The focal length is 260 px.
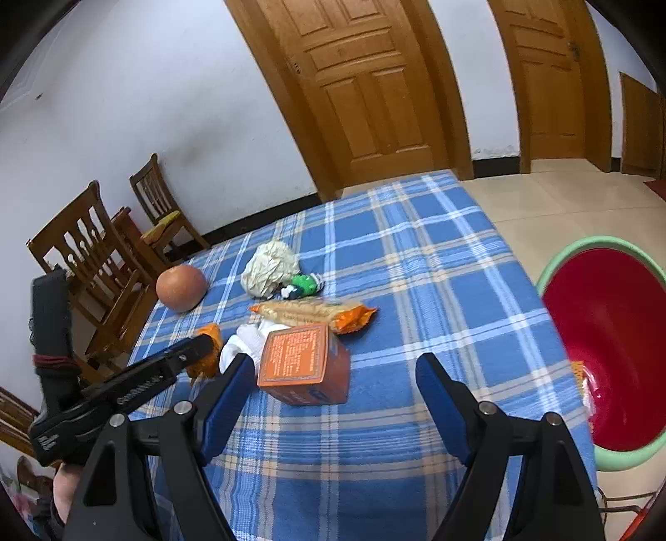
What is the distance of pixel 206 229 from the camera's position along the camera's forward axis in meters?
1.799

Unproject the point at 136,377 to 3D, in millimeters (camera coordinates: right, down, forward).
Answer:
(-111, 49, 106)

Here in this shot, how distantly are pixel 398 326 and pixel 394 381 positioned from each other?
0.047m

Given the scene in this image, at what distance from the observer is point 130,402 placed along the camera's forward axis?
3.83 inches

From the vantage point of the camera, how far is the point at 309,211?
388mm

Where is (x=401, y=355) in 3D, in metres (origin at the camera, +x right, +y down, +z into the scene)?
(0.050, 0.049, 0.180)

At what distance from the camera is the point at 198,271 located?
331mm

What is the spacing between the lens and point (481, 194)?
1179 mm

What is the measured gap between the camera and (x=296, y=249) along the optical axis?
32.8 cm

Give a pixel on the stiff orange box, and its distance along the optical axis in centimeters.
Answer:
[303, 362], 15.4 centimeters

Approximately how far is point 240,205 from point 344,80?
109.0cm

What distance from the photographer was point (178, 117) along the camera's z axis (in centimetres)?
112.7

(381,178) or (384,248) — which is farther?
(381,178)

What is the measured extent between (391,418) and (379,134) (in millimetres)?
1672

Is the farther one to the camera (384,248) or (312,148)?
(312,148)

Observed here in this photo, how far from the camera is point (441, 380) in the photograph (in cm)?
8.8

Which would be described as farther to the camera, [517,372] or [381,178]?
[381,178]

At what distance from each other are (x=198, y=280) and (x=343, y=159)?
153.0cm
